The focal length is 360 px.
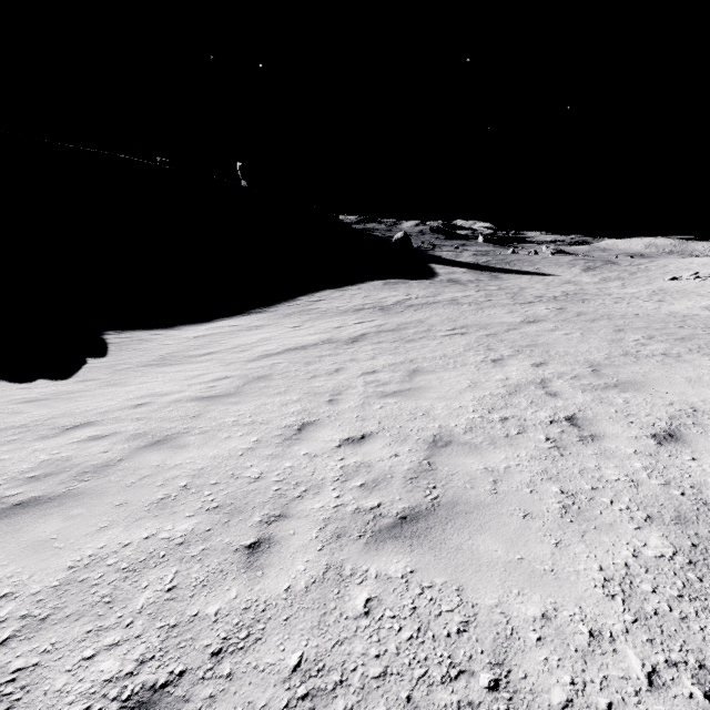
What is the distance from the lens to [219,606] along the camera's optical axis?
100 inches

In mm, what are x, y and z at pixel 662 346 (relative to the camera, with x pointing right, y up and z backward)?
(8408, 227, -9695)

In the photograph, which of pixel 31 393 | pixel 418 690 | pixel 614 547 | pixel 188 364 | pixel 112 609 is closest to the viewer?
pixel 418 690

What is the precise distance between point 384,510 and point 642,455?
330cm

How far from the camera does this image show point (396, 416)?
603 centimetres

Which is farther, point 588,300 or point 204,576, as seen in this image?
point 588,300

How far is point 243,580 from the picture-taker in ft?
9.05

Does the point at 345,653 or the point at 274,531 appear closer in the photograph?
the point at 345,653

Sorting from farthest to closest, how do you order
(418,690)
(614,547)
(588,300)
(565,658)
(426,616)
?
(588,300), (614,547), (426,616), (565,658), (418,690)

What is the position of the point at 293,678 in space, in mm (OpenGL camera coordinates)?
(-354, -1857, -2039)

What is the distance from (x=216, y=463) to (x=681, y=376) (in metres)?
8.92

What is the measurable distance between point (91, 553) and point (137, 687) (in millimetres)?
1526

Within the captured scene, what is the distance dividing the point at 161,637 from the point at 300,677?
0.99m

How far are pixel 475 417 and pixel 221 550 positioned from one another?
13.5 ft

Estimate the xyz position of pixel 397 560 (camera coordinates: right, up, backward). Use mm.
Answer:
(345, -1664, -2871)

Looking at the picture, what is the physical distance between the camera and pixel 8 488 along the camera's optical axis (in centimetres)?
419

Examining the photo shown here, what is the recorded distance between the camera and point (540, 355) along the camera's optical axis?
959 cm

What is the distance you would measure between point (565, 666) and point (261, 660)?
1777mm

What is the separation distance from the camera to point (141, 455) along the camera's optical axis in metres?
4.96

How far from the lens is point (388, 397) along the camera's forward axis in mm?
7102

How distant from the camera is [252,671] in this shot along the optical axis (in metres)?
2.09

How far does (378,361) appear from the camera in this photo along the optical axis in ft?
34.5

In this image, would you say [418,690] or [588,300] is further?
[588,300]
